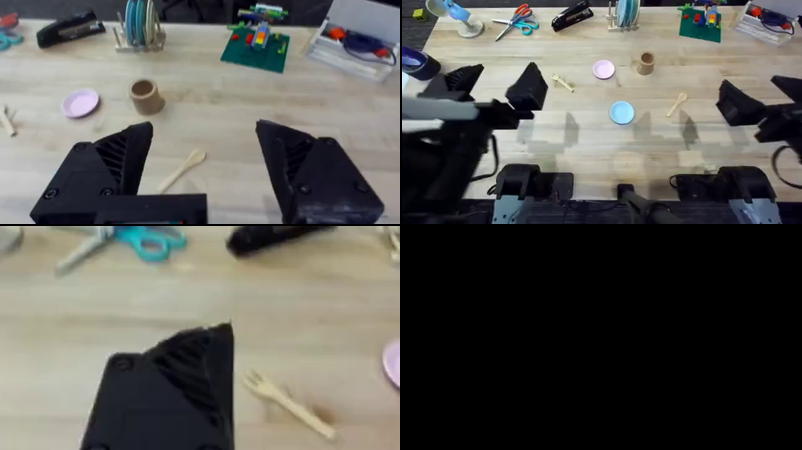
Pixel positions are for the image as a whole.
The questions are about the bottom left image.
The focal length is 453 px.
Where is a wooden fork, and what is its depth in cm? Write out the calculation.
Location: (289, 403)
Endpoints: (244, 375), (336, 433)
Size in the image = √((336 − 244)² + (433 − 375)²) = 109 px
Actual size ≈ 11.2 cm
Depth = focal length × actual size ÷ size in the image = 453 × 11.2 ÷ 109 = 46.5 cm
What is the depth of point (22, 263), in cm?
60.2
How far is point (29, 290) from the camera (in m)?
0.567
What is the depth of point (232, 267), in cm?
62.7
